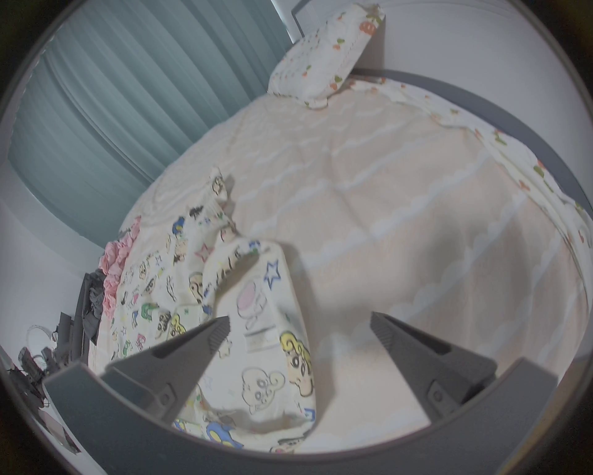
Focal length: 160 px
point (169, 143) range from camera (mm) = 1007
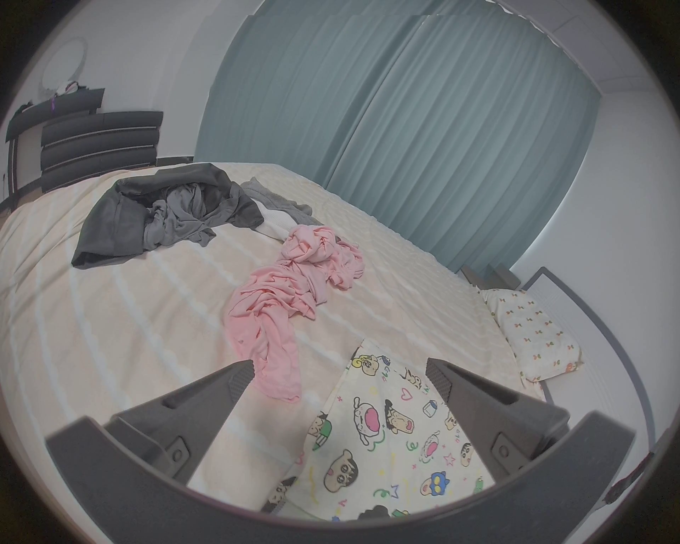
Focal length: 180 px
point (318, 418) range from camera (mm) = 183
